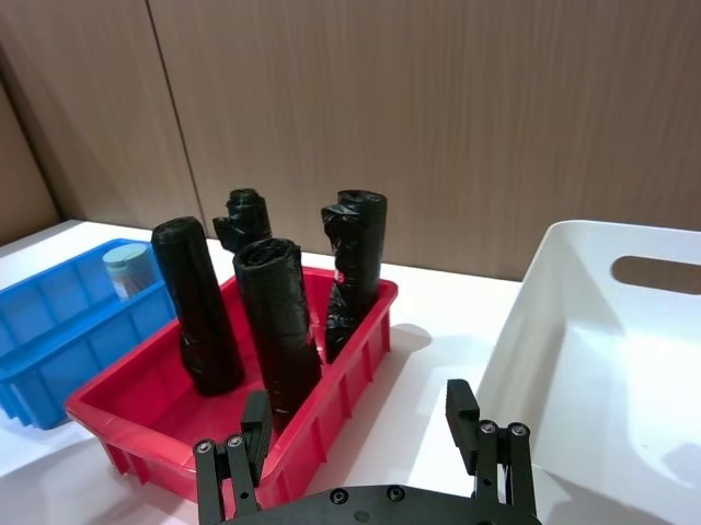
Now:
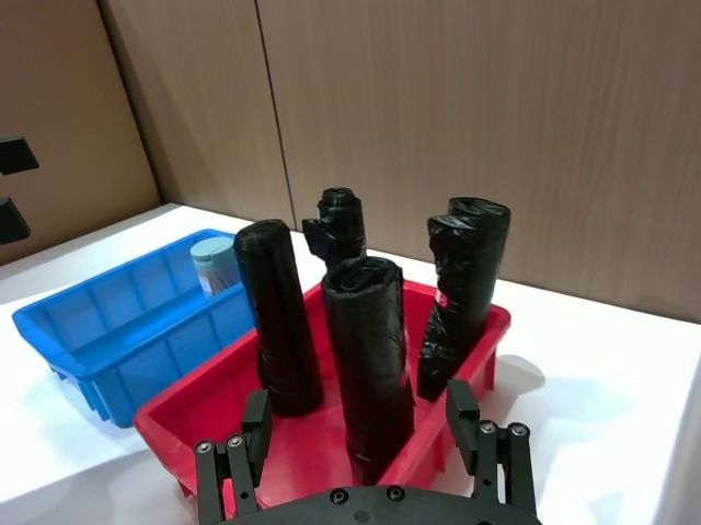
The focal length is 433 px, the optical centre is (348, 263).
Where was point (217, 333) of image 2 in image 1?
[136, 328]
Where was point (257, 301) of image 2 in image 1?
[177, 289]
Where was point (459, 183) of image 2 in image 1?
[352, 182]
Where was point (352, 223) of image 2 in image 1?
[258, 219]
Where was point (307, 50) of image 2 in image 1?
[206, 66]
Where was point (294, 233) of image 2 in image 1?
[205, 236]
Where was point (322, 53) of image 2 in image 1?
[220, 68]
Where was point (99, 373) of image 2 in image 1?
[19, 375]
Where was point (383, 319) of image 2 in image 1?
[286, 286]
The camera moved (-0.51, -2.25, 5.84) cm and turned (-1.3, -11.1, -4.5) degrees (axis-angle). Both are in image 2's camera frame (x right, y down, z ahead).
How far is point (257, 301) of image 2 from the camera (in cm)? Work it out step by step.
In image 1: (177, 289)
Lens distortion: small
With the camera's turn undone = (177, 289) rotated by (1.3, 11.1, 4.5) degrees = (267, 268)
Shift in y = 268 - 301 = -33 px
Pixels from centre = 268 - 263 = 5 px
Depth = (focal length * move down - pixels from centre * move ahead) / shift = (433 * (-2.25) - 5 * 5.84) / (-33) = (-974.25 - 29.2) / (-33) = -1003.45 / (-33) = 30.4 cm
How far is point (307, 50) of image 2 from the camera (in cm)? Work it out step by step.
In image 1: (206, 66)
Lens distortion: small
With the camera's turn undone = (206, 66) rotated by (1.3, 11.1, 4.5) degrees = (309, 55)
Shift in y = 55 - 50 = 5 px, too small to triangulate
Estimated depth: about 56.3 cm
